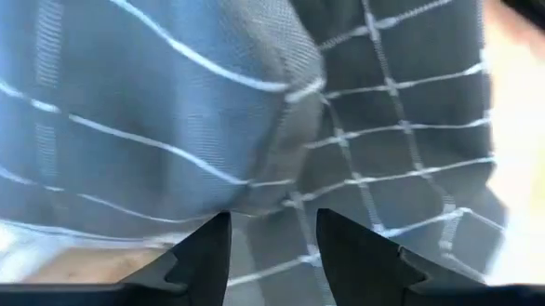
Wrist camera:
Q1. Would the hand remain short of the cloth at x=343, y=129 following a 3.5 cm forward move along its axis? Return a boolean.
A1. True

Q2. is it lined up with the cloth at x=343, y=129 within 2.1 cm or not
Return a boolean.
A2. False

